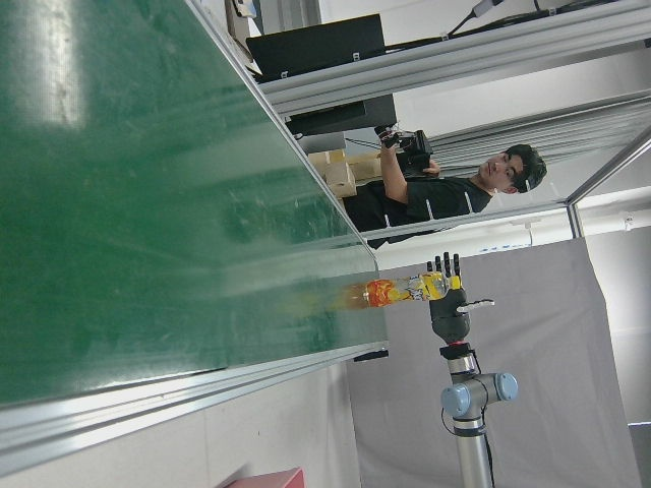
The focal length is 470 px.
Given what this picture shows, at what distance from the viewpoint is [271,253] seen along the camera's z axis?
41.5cm

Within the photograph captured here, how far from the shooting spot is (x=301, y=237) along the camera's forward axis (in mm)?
547

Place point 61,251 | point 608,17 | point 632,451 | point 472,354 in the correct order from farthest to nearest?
point 632,451 > point 472,354 > point 608,17 > point 61,251

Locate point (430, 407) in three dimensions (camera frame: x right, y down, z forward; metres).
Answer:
(0.371, 0.583, 1.674)

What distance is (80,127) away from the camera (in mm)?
186

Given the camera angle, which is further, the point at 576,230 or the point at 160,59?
the point at 576,230

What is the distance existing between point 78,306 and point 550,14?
71.8 centimetres

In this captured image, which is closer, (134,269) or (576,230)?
(134,269)

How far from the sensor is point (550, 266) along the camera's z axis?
5.463 ft

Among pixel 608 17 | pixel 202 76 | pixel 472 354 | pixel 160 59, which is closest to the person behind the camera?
pixel 160 59

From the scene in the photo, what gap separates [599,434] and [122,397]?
1772mm

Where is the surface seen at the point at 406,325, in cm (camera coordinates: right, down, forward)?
(29.5, 30.4, 174.0)

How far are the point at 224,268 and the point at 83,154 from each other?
5.29 inches

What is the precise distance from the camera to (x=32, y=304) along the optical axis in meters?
0.152

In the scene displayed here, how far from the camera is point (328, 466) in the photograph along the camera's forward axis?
4.181 feet

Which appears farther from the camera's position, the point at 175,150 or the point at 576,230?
the point at 576,230

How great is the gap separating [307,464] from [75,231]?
41.47 inches

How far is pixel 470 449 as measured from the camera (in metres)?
1.183

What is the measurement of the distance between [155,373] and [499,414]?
65.12 inches

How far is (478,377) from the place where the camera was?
1267mm

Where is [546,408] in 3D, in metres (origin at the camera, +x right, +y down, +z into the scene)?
(0.749, 0.560, 1.596)

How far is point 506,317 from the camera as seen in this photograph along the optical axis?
167.6cm
